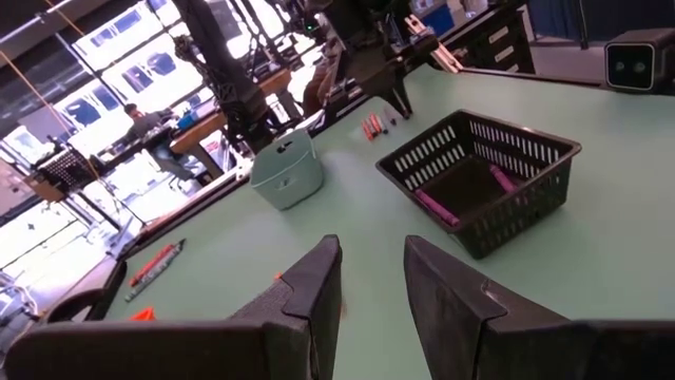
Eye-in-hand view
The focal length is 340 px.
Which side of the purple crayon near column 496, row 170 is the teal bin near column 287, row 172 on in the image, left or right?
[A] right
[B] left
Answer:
B
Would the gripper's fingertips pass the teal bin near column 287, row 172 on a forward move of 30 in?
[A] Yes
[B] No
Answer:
A
